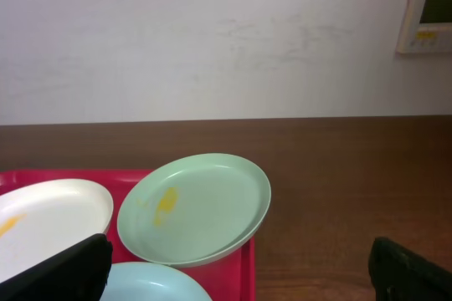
For the TCP to aim directly at the blue plate at (154, 283), the required in-plane correction is 8.0 cm left and 15.1 cm down.
Laterally, the white plate at (37, 218) lies away from the gripper tips by 26.1 cm left.
Along where the gripper points, the separation between its tips and the blue plate at (154, 283) is 10.8 cm.
